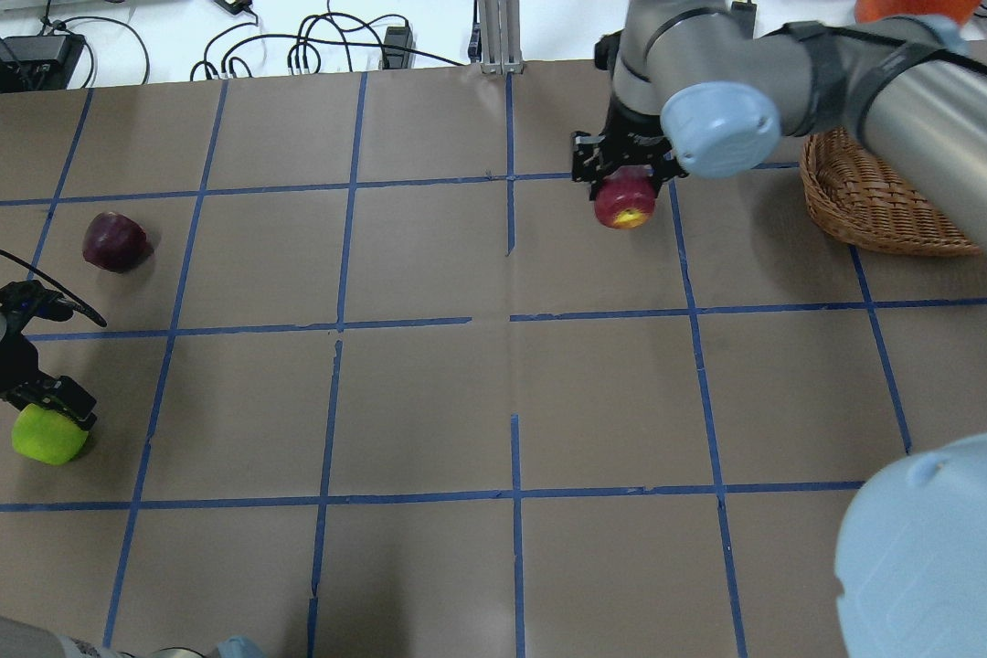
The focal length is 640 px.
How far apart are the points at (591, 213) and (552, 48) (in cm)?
43.6
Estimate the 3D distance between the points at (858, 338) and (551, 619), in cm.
53.6
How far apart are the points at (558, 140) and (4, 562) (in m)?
0.942
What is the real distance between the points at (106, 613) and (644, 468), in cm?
66.6
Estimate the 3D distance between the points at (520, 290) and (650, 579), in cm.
40.8
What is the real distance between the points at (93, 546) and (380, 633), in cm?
38.0
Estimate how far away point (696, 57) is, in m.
0.467
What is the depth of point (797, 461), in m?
0.782
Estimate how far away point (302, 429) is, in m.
0.835
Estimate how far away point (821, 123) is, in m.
0.482
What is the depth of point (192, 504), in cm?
80.2
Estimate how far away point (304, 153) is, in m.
1.030
